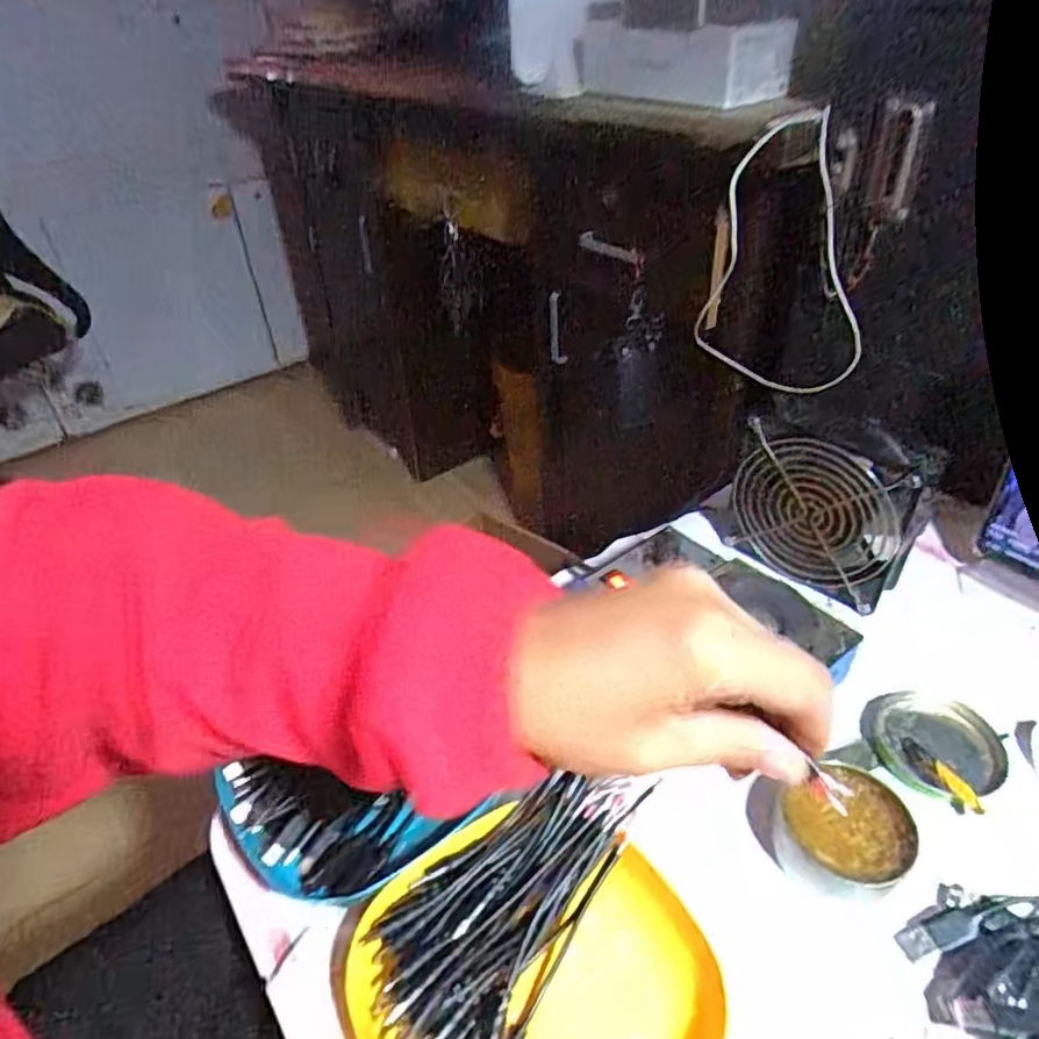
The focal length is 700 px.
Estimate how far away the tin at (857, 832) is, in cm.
35.0
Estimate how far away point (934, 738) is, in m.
0.394
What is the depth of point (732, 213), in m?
0.559
